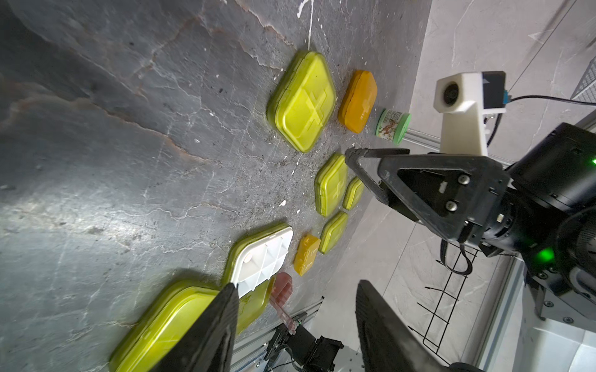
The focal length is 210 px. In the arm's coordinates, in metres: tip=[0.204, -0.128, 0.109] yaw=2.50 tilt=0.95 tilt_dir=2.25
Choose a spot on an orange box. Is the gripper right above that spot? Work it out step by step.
Orange box: pixel (357, 101)
Spot straight below the gripper: (182, 202)
Gap right in the picture ~ 0.230 m
Gap up in the picture ~ 0.002 m
Picture right, in the arm's axes = (cos(yaw), sin(yaw)) = (cos(2.50), sin(2.50)) = (-0.801, 0.598)
Picture up, in the arm's axes = (-sin(yaw), cos(yaw)) = (-0.598, -0.801)
Move = gap right * picture right + gap up * picture up = 0.230 * (-0.801, 0.598) + 0.002 * (-0.598, -0.801) = (-0.185, 0.136) m
New position = tip + move = (0.204, -0.128) + (-0.185, 0.136) = (0.019, 0.008) m
Distance to move = sqrt((-0.185)**2 + 0.136**2) = 0.230 m
Lined up (within 0.02 m)? 0.230 >= 0.02, so no
